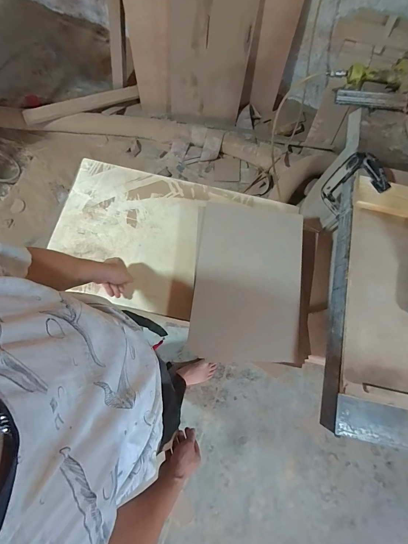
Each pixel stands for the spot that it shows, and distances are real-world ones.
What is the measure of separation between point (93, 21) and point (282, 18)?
4.624 ft

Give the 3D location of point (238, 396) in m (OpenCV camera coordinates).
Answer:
(0.167, 0.596, 1.342)

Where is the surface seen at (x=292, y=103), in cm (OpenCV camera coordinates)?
(54.4, -103.6, 160.7)

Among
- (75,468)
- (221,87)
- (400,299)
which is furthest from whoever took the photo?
(221,87)

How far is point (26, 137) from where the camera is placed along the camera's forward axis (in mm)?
1617

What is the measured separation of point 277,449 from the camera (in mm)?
1302

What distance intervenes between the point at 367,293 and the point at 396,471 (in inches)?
45.96

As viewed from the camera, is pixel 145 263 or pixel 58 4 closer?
pixel 145 263

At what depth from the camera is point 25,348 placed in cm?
22.9

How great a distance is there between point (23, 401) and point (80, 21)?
271.7 centimetres

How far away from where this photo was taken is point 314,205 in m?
1.197

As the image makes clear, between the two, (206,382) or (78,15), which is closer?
(206,382)

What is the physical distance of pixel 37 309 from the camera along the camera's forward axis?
0.905 ft

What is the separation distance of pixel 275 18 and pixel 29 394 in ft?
5.766

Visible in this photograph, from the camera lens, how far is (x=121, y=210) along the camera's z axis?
885mm

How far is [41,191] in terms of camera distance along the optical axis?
1.512m

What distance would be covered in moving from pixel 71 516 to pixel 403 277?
73.3 cm

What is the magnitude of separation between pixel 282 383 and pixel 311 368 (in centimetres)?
15.8

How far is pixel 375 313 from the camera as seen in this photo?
2.057 ft

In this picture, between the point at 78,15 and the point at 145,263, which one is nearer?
the point at 145,263

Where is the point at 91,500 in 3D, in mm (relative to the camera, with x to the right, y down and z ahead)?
(-94, 189, 237)

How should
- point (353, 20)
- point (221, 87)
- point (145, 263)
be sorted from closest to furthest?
point (145, 263) → point (353, 20) → point (221, 87)

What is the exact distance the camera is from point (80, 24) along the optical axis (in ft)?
6.400
